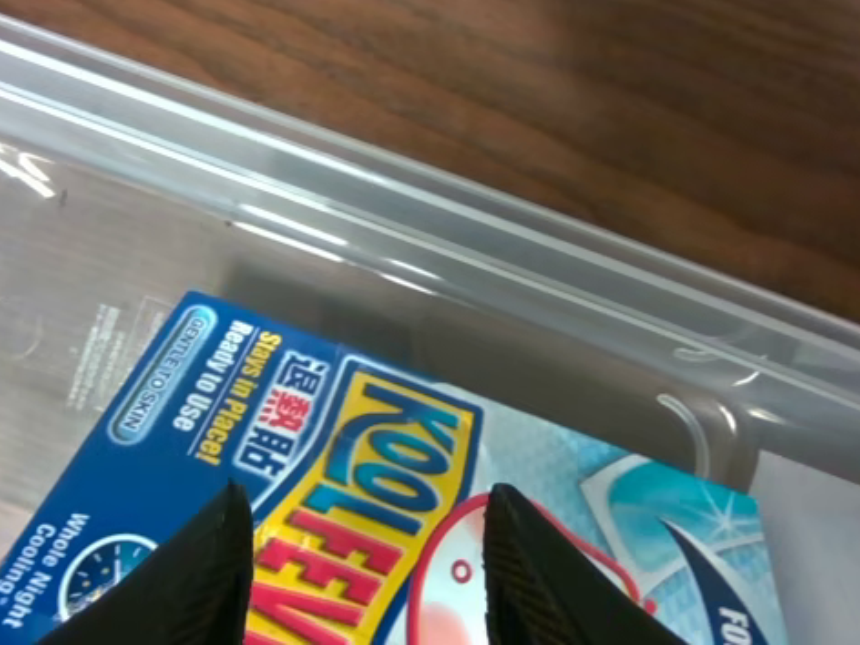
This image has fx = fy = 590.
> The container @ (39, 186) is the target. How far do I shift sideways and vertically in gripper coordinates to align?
10.6 centimetres left / 3.0 centimetres up
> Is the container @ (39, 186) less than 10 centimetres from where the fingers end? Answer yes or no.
No
